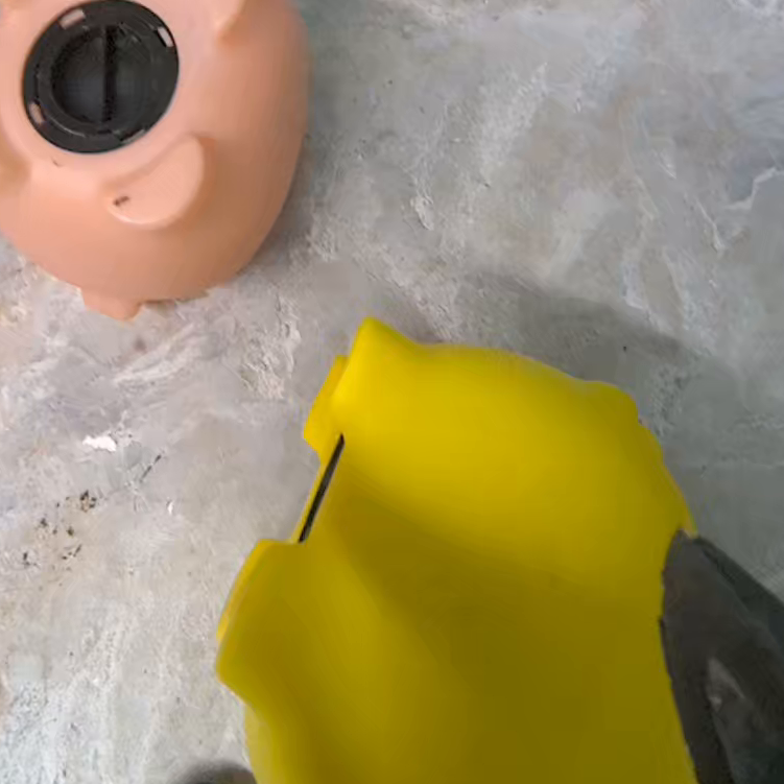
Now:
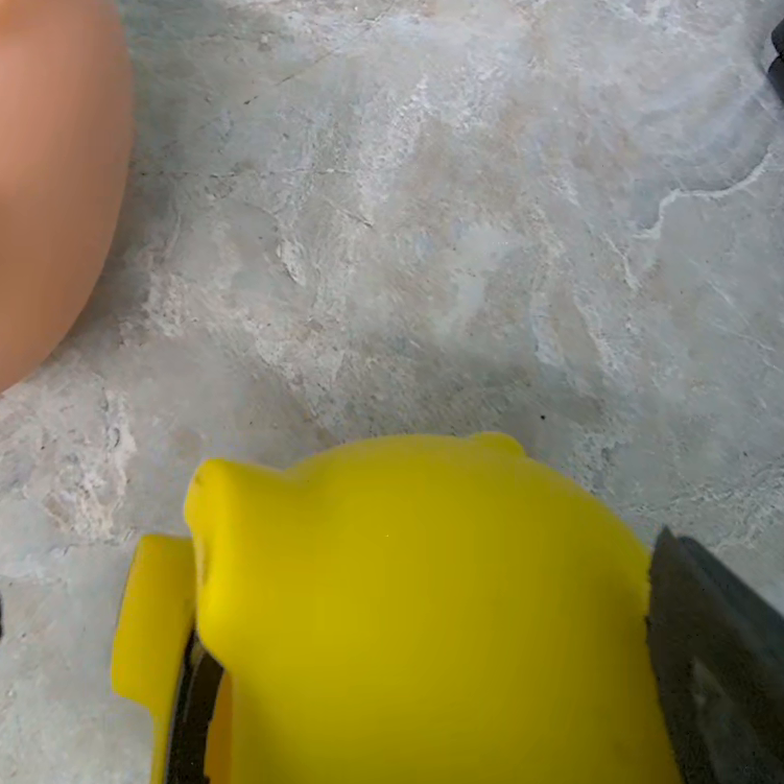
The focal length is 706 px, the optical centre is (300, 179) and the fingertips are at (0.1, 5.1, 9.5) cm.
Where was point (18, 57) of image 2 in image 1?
[244, 57]
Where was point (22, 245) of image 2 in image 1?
[238, 185]
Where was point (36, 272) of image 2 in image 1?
[244, 204]
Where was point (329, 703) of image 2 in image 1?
[427, 505]
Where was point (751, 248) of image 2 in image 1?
out of view
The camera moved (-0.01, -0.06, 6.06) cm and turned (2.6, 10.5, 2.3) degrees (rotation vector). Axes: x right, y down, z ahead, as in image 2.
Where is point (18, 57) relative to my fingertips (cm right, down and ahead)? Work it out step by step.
Same point in image 1: (244, 57)
Lens distortion: small
Without the rotation = (244, 57) rotated by (-2.6, -10.5, -2.3) degrees = (107, 91)
Shift in x = 107 - 18 = 89 px
Pixels from centre = 107 - 300 = -193 px
Depth = (focal length * move right - pixels from centre * move ahead) / shift = (706 * (-0.01) - (-193) * 6.06) / 89 = (-7.06 - (-1169.58)) / 89 = 1162.52 / 89 = 13.1 cm
Right of the camera = (x - centre x) * depth / focal length = (18 - 300) * 13.1 / 706 = -5.2 cm
Down from the camera = (y - centre y) * depth / focal length = (57 - 179) * 13.1 / 706 = -2.3 cm
From the fingertips = (right, down, depth) - fingertips = (-5.2, -2.3, 13.1) - (0.1, 5.1, 9.5) = (-5.3, -7.4, 3.6) cm
If I closed now, would that point be between the fingertips? no
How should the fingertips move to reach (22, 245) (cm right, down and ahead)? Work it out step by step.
Same point in image 1: (238, 185)
Lens distortion: small
Without the rotation = (238, 185) rotated by (-2.6, -10.5, -2.3) degrees = (105, 223)
Shift in x = 105 - 22 = 83 px
Pixels from centre = 105 - 300 = -195 px
Depth = (focal length * move right - pixels from centre * move ahead) / shift = (706 * (-0.01) - (-195) * 6.06) / 83 = (-7.06 - (-1181.7)) / 83 = 1174.64 / 83 = 14.2 cm
Right of the camera = (x - centre x) * depth / focal length = (22 - 300) * 14.2 / 706 = -5.6 cm
Down from the camera = (y - centre y) * depth / focal length = (245 - 179) * 14.2 / 706 = 1.3 cm
From the fingertips = (right, down, depth) - fingertips = (-5.6, 1.3, 14.2) - (0.1, 5.1, 9.5) = (-5.7, -3.8, 4.7) cm
If I closed now, would that point be between the fingertips? no
